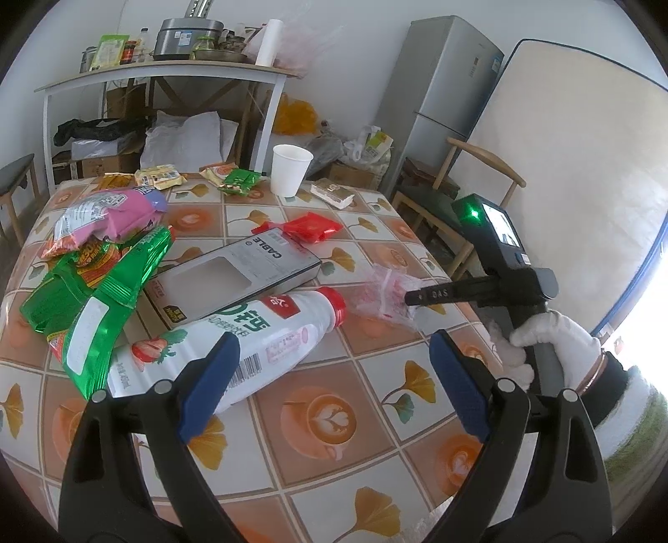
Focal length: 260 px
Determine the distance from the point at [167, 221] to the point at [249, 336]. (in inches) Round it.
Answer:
Roughly 10 in in a straight line.
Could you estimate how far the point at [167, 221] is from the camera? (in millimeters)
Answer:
It's roughly 299 mm from the lens.
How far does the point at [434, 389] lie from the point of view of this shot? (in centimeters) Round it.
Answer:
Approximately 22 cm.
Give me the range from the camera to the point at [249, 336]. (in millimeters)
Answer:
It's roughly 149 mm from the lens.
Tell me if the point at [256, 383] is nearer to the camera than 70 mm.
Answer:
no
